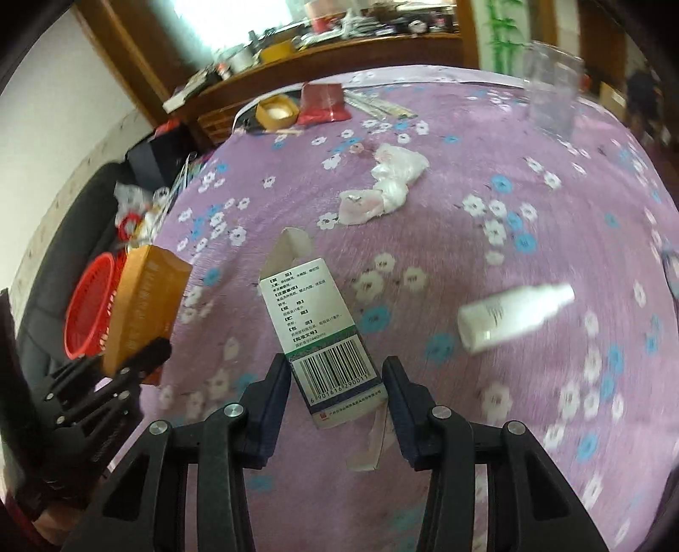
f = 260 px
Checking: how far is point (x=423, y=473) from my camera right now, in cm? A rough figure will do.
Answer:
13 centimeters
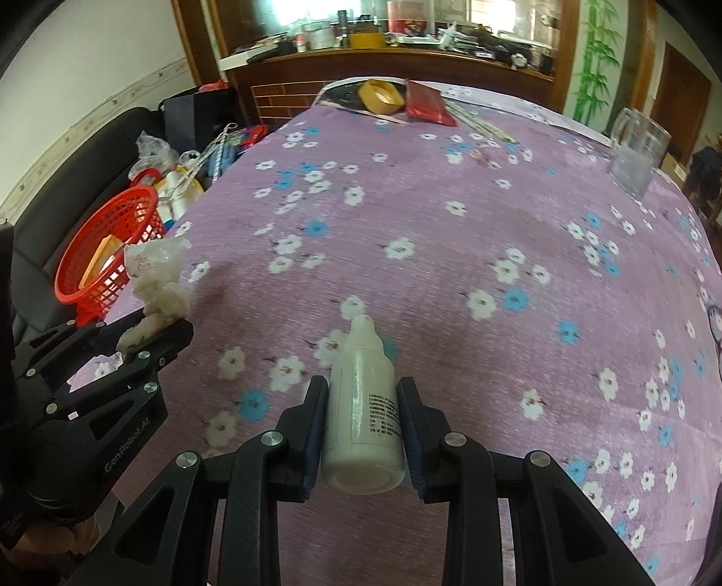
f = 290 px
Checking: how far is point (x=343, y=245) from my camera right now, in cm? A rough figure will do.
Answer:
25 centimeters
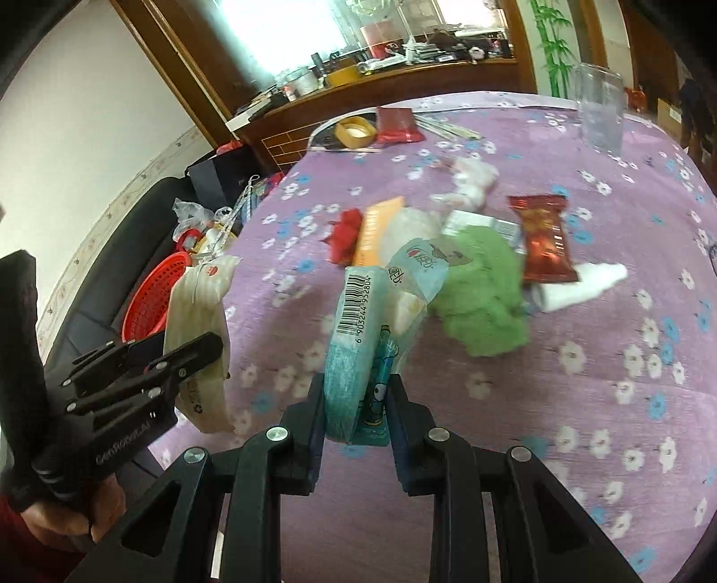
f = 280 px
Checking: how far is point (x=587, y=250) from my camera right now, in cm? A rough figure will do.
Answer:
19 centimeters
